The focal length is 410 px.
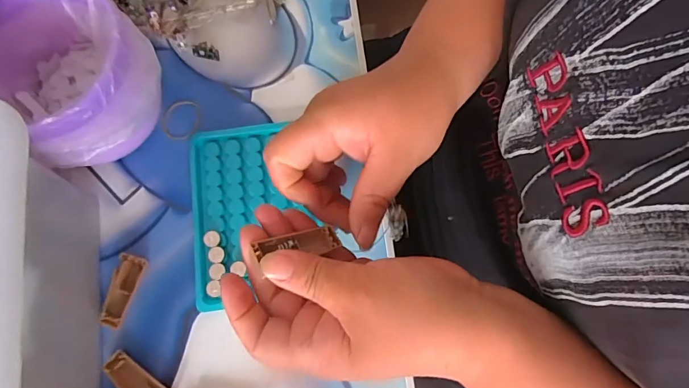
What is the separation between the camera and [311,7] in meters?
0.34

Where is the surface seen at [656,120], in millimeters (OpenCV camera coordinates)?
(122, -29, 160)

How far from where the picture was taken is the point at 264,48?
0.34 m

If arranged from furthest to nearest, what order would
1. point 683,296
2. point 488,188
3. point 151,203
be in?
point 151,203, point 488,188, point 683,296

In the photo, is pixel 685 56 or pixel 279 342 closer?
pixel 685 56

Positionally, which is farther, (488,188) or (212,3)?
(212,3)

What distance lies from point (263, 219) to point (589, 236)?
163mm

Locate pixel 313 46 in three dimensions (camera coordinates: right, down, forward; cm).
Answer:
(-2.5, -12.1, 33.6)

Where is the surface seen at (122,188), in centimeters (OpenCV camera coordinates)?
(-16.8, -0.4, 31.1)

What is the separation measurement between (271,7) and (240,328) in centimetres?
25.0

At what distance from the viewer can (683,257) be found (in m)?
0.15

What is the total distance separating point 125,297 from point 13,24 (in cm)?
19.5

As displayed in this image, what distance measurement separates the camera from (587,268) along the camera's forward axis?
0.18m

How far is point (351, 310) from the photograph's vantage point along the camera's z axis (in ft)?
0.62

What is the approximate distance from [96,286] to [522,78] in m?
0.31

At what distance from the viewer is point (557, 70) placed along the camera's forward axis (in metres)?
0.19

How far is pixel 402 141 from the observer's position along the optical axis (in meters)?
0.22

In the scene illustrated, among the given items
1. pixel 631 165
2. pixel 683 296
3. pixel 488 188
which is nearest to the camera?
pixel 683 296

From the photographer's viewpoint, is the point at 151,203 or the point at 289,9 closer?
the point at 151,203

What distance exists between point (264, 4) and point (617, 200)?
0.29m

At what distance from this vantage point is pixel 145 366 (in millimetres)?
282

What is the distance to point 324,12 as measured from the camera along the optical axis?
341 mm

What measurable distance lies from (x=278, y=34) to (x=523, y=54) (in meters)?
0.20
